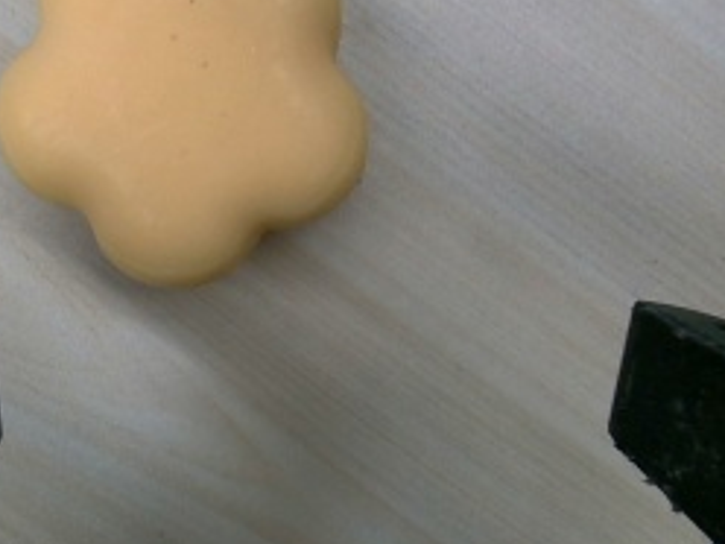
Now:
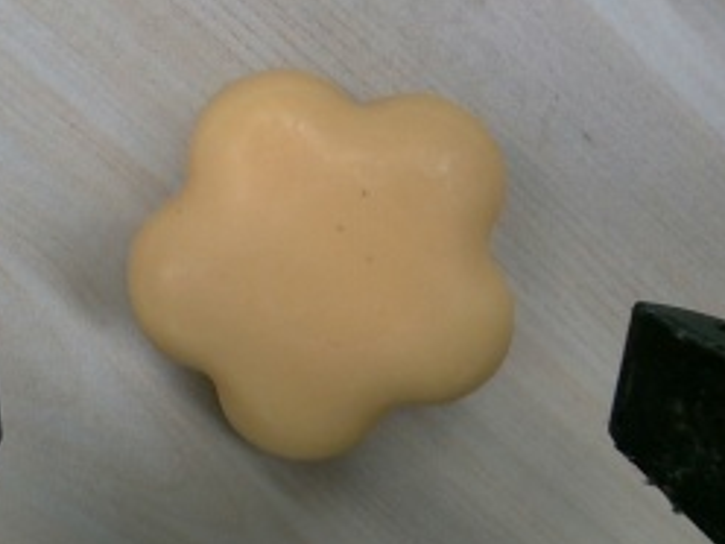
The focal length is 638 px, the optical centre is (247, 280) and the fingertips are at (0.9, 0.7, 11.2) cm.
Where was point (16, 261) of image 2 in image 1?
out of view
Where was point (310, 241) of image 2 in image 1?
[147, 53]
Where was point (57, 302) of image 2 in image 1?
out of view
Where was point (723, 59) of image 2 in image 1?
out of view
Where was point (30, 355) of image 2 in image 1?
out of view
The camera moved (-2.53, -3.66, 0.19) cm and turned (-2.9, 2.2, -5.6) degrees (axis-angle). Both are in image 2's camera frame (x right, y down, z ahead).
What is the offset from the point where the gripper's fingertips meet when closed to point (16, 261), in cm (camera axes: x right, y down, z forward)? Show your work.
Same point in image 1: out of view, so can't triangulate
Depth by eye ≈ 13.2 cm
Right of the camera = (x - centre x) × depth / focal length = (16 - 247) × 13.2 / 638 = -4.8 cm
Down from the camera = (y - centre y) × depth / focal length = (261 - 280) × 13.2 / 638 = -0.4 cm
From the fingertips = (right, down, depth) - fingertips = (-4.8, -0.4, 13.2) - (0.9, 0.7, 11.2) = (-5.7, -1.1, 2.0) cm
Between the fingers? no
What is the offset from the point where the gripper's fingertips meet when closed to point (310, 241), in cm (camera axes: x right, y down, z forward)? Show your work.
Same point in image 1: (147, 53)
Lens distortion: small
Without the rotation = (147, 53) rotated by (2.9, -2.2, 5.6) degrees = (144, 4)
Disparity in y = 4 - 241 = -237 px
Pixels from centre = 4 - 280 = -276 px
Depth = (focal length × move down - pixels from centre × move ahead) / disparity = (638 × (-3.66) - (-276) × 0.19) / (-237) = (-2335.08 - (-52.44)) / (-237) = -2282.64 / (-237) = 9.6 cm
Right of the camera = (x - centre x) × depth / focal length = (310 - 247) × 9.6 / 638 = 0.9 cm
Down from the camera = (y - centre y) × depth / focal length = (241 - 280) × 9.6 / 638 = -0.6 cm
From the fingertips = (right, down, depth) - fingertips = (0.9, -0.6, 9.6) - (0.9, 0.7, 11.2) = (0.0, -1.3, -1.6) cm
Between the fingers? maybe
